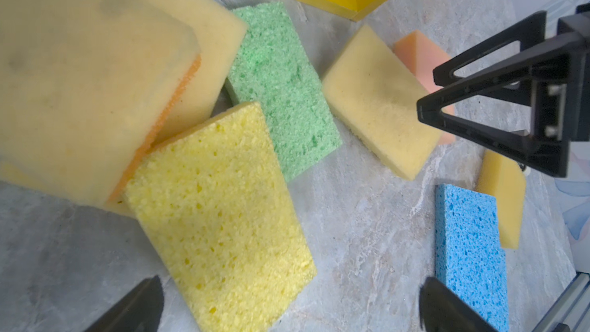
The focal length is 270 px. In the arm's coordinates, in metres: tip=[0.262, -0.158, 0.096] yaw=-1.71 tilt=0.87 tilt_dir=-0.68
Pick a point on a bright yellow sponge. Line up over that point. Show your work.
Bright yellow sponge: at (220, 215)
Where the gripper would land: (229, 265)
Gap right in the image ~ -0.007 m
Gap up in the image ~ 0.024 m
Image right, in the arm's axes = (cos(yaw), sin(yaw)) = (cos(-1.71), sin(-1.71)) = (-0.139, -0.990)
Image up, in the arm's axes = (-sin(yaw), cos(yaw)) = (0.990, -0.139)
Move = gap right * image right + gap up * image up = -0.007 * (-0.139, -0.990) + 0.024 * (0.990, -0.139) = (0.025, 0.004) m
Target = tip + move = (0.262, -0.158) + (0.025, 0.004) = (0.287, -0.154) m
Distance to move = sqrt(0.025**2 + 0.004**2) = 0.025 m
Lined up before the move (within 0.02 m)? 0.025 >= 0.02, so no
